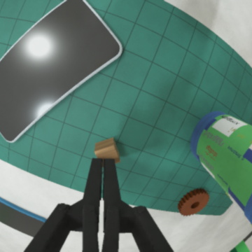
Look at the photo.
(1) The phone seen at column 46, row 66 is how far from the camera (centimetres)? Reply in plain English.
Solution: Along the camera's viewing axis, the phone seen at column 46, row 66 is 12.4 cm out.
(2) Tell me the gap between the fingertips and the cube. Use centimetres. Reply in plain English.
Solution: From the end effector fingertips to the cube it is 1.5 cm.
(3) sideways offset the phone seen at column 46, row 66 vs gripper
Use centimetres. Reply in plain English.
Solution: The sideways correction needed to align the end effector with the phone seen at column 46, row 66 is 4.9 cm left.
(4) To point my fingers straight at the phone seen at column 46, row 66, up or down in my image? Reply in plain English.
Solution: In the gripper's camera frame, the direction toward the phone seen at column 46, row 66 is up.
